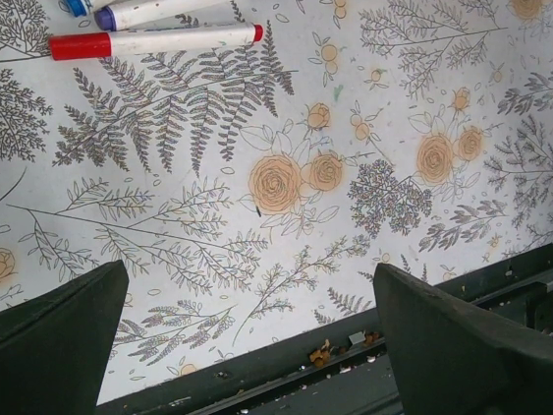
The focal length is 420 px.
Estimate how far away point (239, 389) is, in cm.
30.6
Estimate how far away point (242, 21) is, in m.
0.264
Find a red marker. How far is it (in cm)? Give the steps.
Position in the image: (149, 42)
Edges: (51, 49), (262, 34)
Size in pixels = sqrt((262 - 51)**2 + (49 - 34)**2) = 212 px
Physical size ~ 12.2 cm
Distance from the camera = focal length * physical size / size in pixels = 420 * 12.2 / 212 = 24.2 cm
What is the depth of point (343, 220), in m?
0.316
